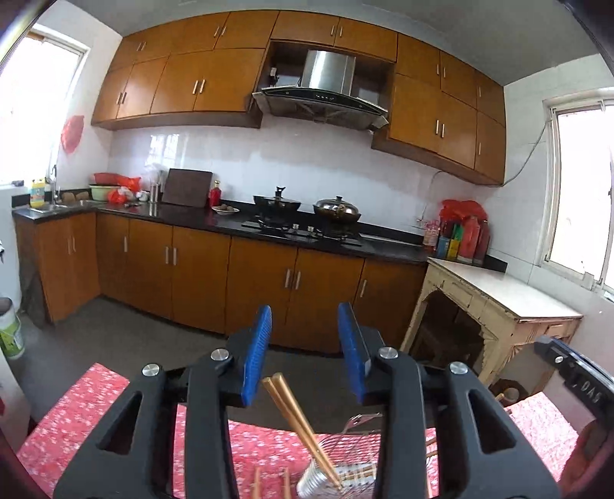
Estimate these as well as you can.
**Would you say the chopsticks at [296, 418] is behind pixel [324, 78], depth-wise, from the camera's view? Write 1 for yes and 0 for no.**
0

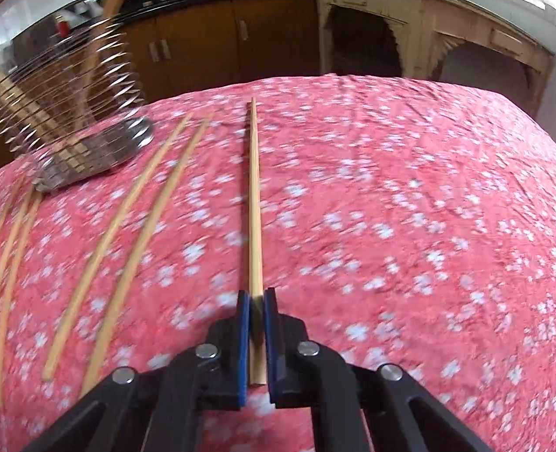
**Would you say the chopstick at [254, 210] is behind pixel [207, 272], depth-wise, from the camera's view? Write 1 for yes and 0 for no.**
1

